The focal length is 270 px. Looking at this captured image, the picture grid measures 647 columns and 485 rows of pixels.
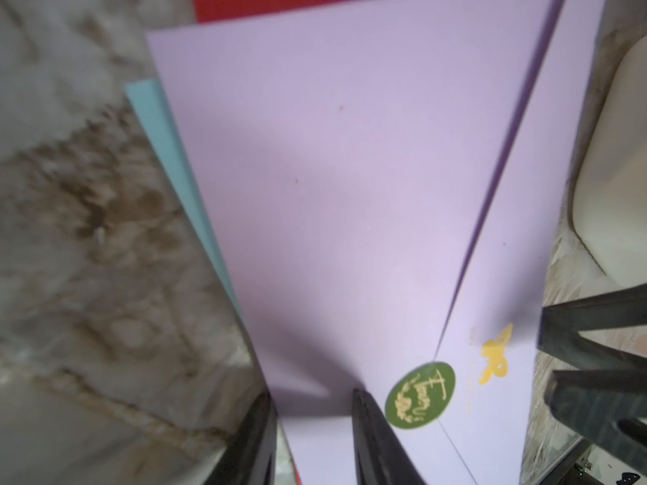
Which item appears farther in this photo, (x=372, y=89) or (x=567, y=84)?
(x=567, y=84)

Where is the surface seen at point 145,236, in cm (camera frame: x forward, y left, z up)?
(6.5, 4.4, 0.1)

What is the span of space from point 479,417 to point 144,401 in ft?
0.447

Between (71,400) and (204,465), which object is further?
(204,465)

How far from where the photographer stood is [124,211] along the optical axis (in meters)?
0.062

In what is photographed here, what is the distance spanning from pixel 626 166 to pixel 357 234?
232mm

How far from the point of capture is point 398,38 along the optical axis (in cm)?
6.5

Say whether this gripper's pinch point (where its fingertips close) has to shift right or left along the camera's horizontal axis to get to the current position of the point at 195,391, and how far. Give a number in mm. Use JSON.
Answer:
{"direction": "left", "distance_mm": 35}

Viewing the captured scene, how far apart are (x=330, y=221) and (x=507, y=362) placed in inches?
4.02

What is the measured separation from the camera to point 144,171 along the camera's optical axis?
0.207 ft

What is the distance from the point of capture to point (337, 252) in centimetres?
7.7

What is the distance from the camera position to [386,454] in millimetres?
64

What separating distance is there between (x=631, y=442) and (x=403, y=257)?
7.3 centimetres

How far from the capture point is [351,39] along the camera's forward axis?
6.2 cm

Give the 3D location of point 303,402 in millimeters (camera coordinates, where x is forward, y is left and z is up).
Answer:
(90, 7, -51)

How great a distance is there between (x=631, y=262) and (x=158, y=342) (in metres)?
0.337

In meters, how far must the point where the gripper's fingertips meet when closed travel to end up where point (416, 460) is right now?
0.058

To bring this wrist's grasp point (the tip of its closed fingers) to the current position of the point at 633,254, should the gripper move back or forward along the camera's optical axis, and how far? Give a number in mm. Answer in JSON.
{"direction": "forward", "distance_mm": 126}

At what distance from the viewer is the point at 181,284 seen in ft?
0.236

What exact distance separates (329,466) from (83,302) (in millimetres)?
99

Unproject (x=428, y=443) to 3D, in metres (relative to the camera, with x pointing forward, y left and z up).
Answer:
(0.114, -0.044, -0.080)

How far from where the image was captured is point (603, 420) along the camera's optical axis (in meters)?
0.074

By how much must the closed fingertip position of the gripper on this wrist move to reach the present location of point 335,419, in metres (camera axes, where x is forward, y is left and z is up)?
(0.001, -0.007, -0.006)

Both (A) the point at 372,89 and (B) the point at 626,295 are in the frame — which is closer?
(A) the point at 372,89

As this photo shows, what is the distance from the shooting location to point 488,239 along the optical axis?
91 millimetres
